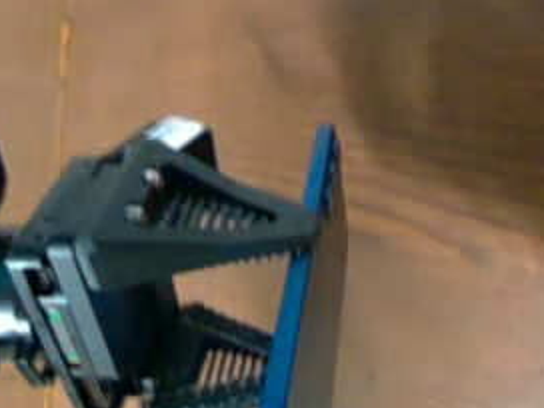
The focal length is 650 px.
Looking at this photo, what's the depth of the spot at (171, 363), in cm? Digits only. 29
What's the front-to-back distance from the spot at (427, 347) to the spot at (141, 5), relative to the camera, in cm? Digits only. 32
Next: the spot at (455, 401) or the spot at (65, 311), which is closer to the camera? spot at (65, 311)
From the spot at (141, 221), how far is the spot at (171, 363), in cm? Digits only. 9
